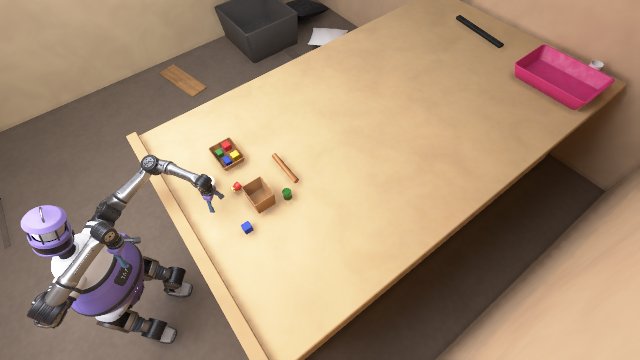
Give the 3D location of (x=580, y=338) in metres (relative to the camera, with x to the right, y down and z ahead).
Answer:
(0.542, 0.330, 0.688)

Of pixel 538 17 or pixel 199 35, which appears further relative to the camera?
pixel 199 35

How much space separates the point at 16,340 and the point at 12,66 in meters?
2.705

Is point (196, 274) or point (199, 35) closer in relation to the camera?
point (196, 274)

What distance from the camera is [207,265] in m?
1.734

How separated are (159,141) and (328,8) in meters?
3.479

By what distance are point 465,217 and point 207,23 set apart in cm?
408.1

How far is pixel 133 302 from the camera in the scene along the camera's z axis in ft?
6.822

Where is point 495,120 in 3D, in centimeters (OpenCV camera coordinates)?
(120.3, -40.8, 226.6)

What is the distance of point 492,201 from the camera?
2.963m

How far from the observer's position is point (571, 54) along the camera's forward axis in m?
2.634

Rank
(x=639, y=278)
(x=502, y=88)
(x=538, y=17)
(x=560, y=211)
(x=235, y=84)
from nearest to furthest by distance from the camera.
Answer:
1. (x=639, y=278)
2. (x=502, y=88)
3. (x=538, y=17)
4. (x=560, y=211)
5. (x=235, y=84)

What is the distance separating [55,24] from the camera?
3403 millimetres

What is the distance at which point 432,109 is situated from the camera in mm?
2349

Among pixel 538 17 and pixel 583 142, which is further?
pixel 583 142

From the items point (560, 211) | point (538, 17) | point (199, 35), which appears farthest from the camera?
point (199, 35)

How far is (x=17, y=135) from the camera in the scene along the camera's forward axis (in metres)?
3.693

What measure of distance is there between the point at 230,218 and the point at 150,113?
255.2cm

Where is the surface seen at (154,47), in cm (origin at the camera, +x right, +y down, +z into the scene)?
(-207.6, -166.2, 414.7)

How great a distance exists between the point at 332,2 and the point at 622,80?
11.776ft

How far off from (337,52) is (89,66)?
3038 millimetres

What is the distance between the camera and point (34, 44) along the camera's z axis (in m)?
3.406

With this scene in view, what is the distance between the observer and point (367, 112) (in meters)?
2.360
